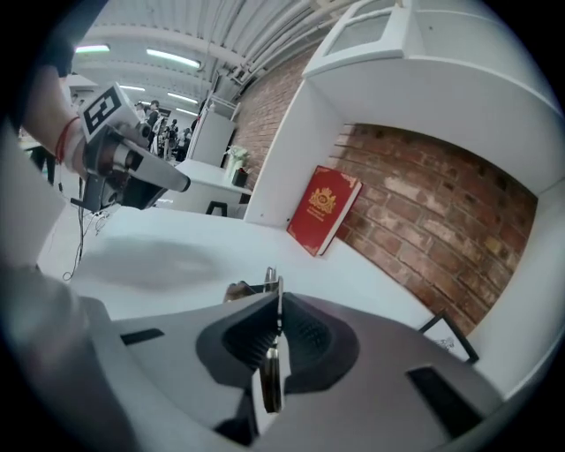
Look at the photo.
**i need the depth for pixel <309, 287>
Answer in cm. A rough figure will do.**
28 cm.

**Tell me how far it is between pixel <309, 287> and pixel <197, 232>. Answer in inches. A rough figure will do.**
11 in.

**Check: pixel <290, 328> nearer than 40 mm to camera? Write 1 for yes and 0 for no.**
0

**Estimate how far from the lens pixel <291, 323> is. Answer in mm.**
92 mm.

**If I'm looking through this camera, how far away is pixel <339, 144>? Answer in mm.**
521 mm.

